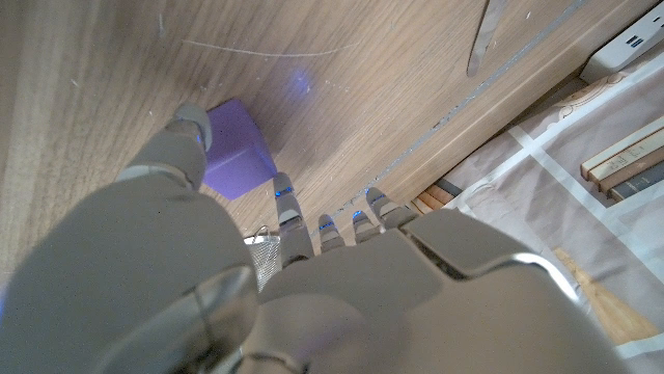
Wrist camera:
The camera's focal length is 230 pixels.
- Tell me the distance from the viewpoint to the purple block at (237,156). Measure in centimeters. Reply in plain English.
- It's roughly 14.1 cm from the lens.
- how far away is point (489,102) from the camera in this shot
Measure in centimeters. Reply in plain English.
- 34.8 cm, roughly.
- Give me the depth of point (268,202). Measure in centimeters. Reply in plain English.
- Depth: 28.0 cm.
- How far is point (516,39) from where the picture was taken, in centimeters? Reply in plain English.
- Approximately 25.2 cm.
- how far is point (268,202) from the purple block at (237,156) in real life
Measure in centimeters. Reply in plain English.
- Looks like 14.4 cm.
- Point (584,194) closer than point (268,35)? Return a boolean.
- false
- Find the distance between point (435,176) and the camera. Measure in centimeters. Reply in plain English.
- Estimated at 51.6 cm.
